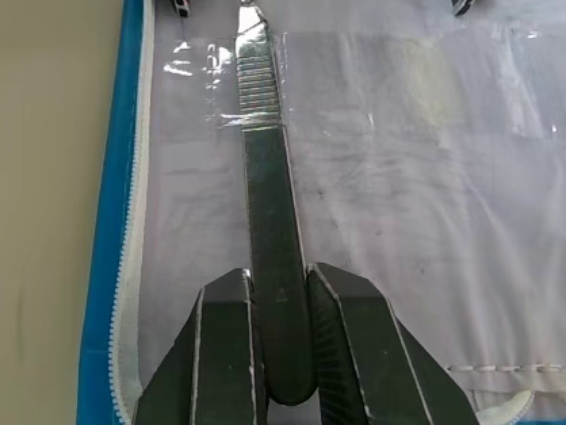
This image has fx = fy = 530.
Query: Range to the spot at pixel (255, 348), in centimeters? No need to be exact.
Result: Roughly 7 centimeters.
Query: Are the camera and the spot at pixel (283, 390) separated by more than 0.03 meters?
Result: yes
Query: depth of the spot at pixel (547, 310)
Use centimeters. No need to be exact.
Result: That's 11 centimeters.
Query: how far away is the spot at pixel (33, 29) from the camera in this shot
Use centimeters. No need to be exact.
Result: I'd estimate 14 centimeters.
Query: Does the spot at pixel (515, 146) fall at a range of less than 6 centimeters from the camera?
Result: no
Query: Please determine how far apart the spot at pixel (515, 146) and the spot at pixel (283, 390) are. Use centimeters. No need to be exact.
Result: 8 centimeters
